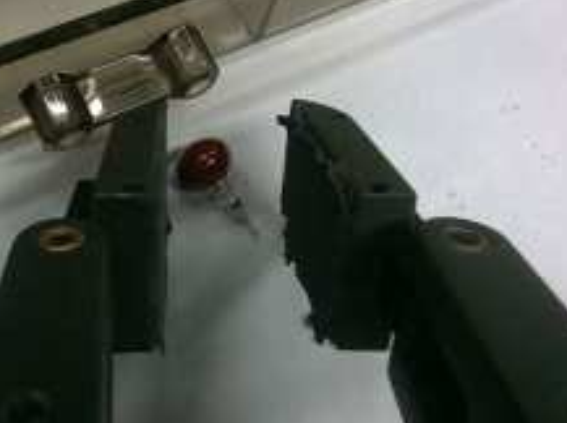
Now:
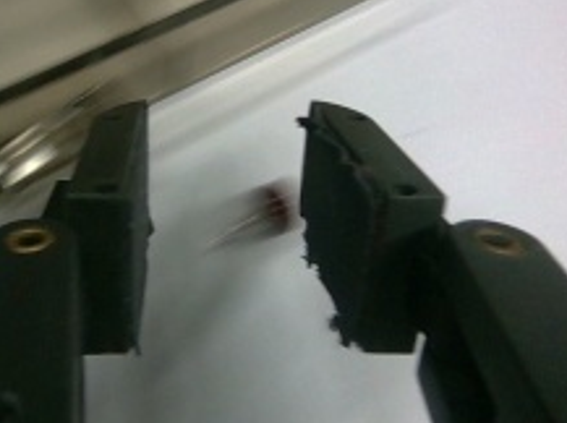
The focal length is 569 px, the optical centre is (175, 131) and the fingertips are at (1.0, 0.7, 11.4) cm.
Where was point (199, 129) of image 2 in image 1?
[273, 86]
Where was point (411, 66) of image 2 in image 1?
[511, 36]
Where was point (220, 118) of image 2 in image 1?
[297, 77]
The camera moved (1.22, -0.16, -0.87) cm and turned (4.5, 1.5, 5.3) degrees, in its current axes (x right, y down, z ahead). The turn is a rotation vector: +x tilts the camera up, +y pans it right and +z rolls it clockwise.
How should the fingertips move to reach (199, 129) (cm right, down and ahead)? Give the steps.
Same point in image 1: (273, 86)
Lens distortion: small
Without the rotation = (273, 86) rotated by (-4.5, -1.5, -5.3) degrees = (255, 123)
Disparity in x = 255 − 199 = 56 px
Pixels from centre = 255 − 175 = 80 px
Depth = (focal length × move right − pixels from centre × move ahead) ÷ disparity = (569 × 1.22 − 80 × (-0.87)) ÷ 56 = (694.18 − (-69.6)) ÷ 56 = 763.78 ÷ 56 = 13.6 cm
Right of the camera = (x − centre x) × depth ÷ focal length = (199 − 175) × 13.6 ÷ 569 = 0.6 cm
Down from the camera = (y − centre y) × depth ÷ focal length = (129 − 131) × 13.6 ÷ 569 = 0.0 cm
From the fingertips = (right, down, depth) − fingertips = (0.6, 0.0, 13.6) − (1.0, 0.7, 11.4) = (-0.4, -0.7, 2.2) cm
Is that point where the fingertips would close? no
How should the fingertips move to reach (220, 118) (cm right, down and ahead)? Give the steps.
Same point in image 1: (297, 77)
Lens distortion: small
Without the rotation = (297, 77) rotated by (-4.5, -1.5, -5.3) degrees = (278, 112)
Disparity in x = 278 − 220 = 58 px
Pixels from centre = 278 − 175 = 103 px
Depth = (focal length × move right − pixels from centre × move ahead) ÷ disparity = (569 × 1.22 − 103 × (-0.87)) ÷ 58 = (694.18 − (-89.61)) ÷ 58 = 783.79 ÷ 58 = 13.5 cm
Right of the camera = (x − centre x) × depth ÷ focal length = (220 − 175) × 13.5 ÷ 569 = 1.1 cm
Down from the camera = (y − centre y) × depth ÷ focal length = (118 − 131) × 13.5 ÷ 569 = -0.3 cm
From the fingertips = (right, down, depth) − fingertips = (1.1, -0.3, 13.5) − (1.0, 0.7, 11.4) = (0.1, -1.0, 2.1) cm
Is that point where the fingertips would close? no
